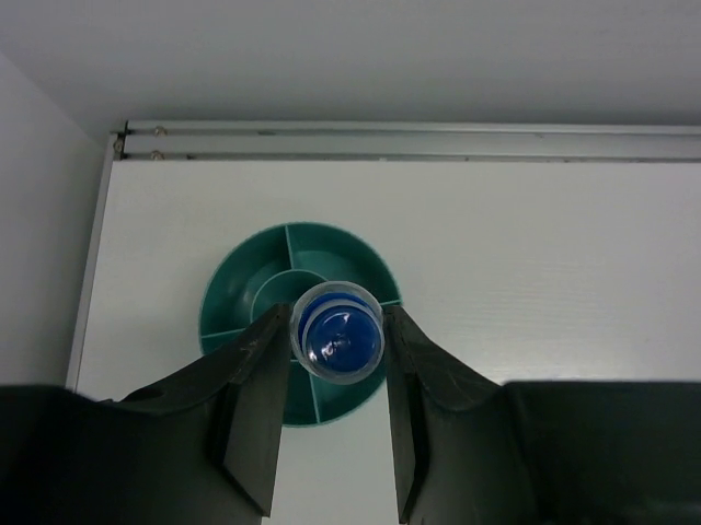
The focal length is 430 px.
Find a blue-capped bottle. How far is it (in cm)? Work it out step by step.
Pixel: (336, 338)
Edge pixels: (337, 281), (337, 383)
Span in pixels = 383 - 281 = 102 px
Actual span ≈ 3.5 cm
Distance from the camera = focal length * actual span / span in pixels = 430 * 3.5 / 102 = 14.8 cm
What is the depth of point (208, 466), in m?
0.065
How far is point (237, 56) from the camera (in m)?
0.408
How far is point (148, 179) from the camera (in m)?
0.445
